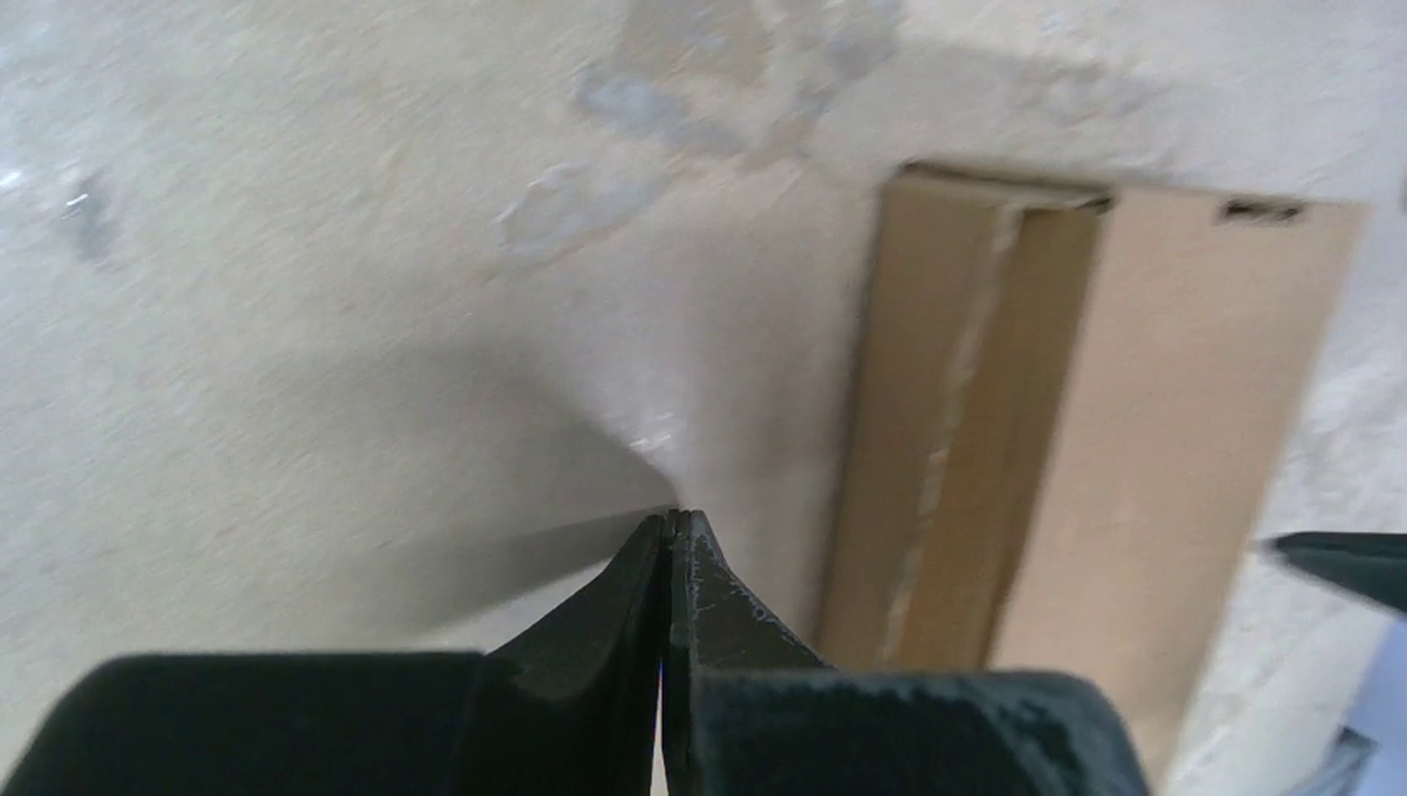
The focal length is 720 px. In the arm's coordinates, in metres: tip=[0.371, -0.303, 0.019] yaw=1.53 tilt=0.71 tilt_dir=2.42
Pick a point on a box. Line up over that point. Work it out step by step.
Box: pixel (1100, 314)
Where the gripper would land: (666, 512)
Gap right in the image ≈ 0.052 m
Gap up in the image ≈ 0.048 m
Image right, in the arm's axes = (cos(yaw), sin(yaw)) = (cos(1.53), sin(1.53)) = (0.041, 0.999)
Image up, in the arm's axes = (-sin(yaw), cos(yaw)) = (-0.999, 0.041)
Move = gap right * image right + gap up * image up = 0.052 * (0.041, 0.999) + 0.048 * (-0.999, 0.041) = (-0.046, 0.054) m
Target = tip + move = (0.371, -0.303) + (-0.046, 0.054) = (0.325, -0.249) m
Length of the move = sqrt((-0.046)^2 + 0.054^2) = 0.071 m
Already lined up (within 0.02 m)? 0.071 >= 0.02, so no
